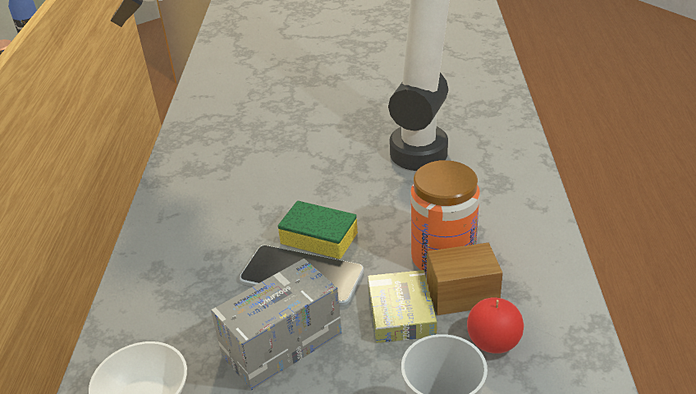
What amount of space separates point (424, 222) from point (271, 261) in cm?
21.6

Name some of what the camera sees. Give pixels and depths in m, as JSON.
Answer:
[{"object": "jar", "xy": [443, 208], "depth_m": 0.880}]

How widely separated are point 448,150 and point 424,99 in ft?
0.467

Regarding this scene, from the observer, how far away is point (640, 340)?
2010mm

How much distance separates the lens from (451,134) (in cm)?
121.2

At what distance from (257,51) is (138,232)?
1.847 ft

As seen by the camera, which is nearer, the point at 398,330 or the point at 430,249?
the point at 398,330

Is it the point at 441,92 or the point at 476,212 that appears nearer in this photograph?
the point at 476,212

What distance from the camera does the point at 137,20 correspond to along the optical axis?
382.8 cm

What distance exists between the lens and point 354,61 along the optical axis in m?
1.433

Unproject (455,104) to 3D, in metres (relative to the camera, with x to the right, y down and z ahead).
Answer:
(0.186, -0.159, 1.284)

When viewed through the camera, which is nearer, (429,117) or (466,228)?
(466,228)

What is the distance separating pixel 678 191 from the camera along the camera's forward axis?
2.503 metres

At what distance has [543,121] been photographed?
114.00 inches

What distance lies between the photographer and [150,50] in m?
3.590

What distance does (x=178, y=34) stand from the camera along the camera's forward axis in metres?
2.059

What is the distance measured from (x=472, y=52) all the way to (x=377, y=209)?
50.7 centimetres

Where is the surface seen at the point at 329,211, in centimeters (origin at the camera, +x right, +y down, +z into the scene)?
(-2.5, 2.0, 101.7)
